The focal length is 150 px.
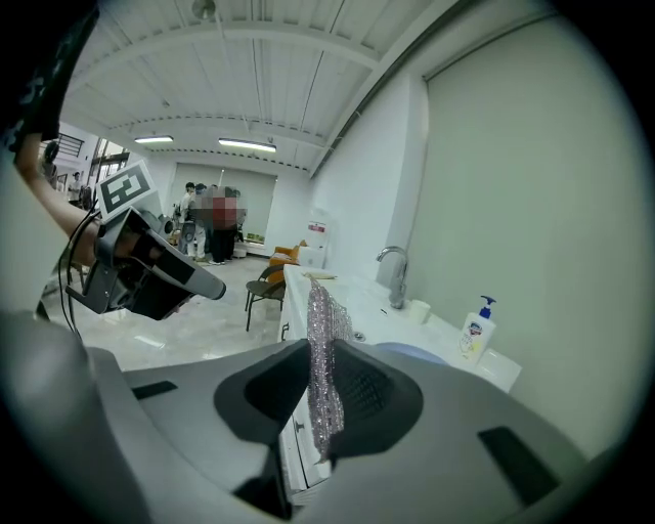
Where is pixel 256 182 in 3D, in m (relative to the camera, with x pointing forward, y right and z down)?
(3.797, -1.875, -2.216)

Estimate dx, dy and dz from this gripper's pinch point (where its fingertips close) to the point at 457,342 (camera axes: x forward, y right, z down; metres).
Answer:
(0.240, 0.407, 0.185)

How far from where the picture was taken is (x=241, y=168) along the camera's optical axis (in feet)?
11.662

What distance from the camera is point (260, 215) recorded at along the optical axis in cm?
401.4

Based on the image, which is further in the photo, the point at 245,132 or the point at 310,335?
the point at 245,132

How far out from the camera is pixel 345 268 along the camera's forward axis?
129.1 centimetres

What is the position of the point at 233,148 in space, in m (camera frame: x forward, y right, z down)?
(3.058, -2.286, -2.885)

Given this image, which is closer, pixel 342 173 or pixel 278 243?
pixel 342 173

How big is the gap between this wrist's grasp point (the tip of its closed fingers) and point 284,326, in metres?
0.682

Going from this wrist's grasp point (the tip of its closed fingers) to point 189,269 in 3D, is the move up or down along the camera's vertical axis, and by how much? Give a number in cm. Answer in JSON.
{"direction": "up", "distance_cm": 4.6}

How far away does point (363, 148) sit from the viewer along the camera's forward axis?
132.0cm

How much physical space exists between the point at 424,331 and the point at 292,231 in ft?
13.233

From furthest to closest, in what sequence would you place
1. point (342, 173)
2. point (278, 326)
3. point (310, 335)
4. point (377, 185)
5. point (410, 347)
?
point (342, 173) → point (278, 326) → point (377, 185) → point (410, 347) → point (310, 335)

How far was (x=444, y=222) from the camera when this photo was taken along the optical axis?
0.651 meters

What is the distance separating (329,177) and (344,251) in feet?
5.661

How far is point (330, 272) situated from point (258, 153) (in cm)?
404.9

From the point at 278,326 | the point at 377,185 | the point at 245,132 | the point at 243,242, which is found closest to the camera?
the point at 377,185

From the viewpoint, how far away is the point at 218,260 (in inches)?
113.93

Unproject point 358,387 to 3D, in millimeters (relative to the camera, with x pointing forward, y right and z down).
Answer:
(74, 20, 72)

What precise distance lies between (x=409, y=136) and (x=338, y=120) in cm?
189.1

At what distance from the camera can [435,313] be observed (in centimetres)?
62.0

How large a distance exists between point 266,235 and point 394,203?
383.6 centimetres

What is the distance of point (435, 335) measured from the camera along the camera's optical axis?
17.29 inches

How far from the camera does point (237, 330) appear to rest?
129.3 cm

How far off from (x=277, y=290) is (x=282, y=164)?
153.36 inches

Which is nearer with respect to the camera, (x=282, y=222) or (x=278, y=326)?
(x=278, y=326)

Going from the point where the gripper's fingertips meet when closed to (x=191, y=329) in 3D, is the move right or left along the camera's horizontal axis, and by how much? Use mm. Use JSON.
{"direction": "left", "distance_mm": 1184}
